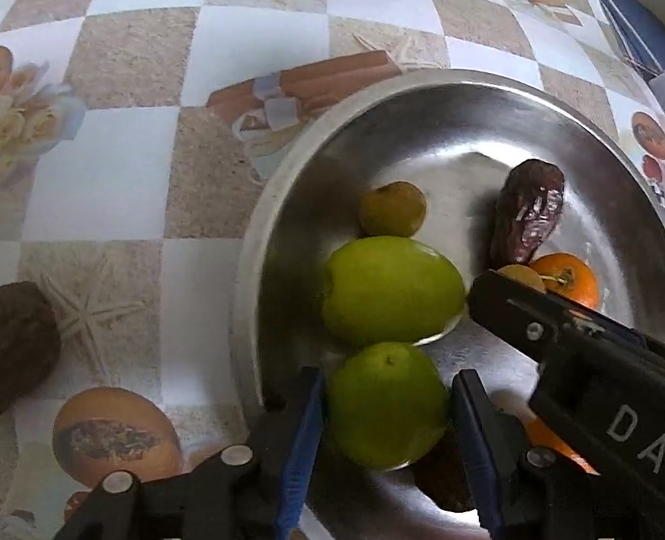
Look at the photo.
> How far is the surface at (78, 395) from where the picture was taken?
5.0 in.
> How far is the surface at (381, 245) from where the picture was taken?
5.3 in.
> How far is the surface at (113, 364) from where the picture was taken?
5.3 in.
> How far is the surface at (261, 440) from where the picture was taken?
3.3 in.
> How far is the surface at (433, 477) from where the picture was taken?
5.0 in.
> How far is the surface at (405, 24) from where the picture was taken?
7.8 in.
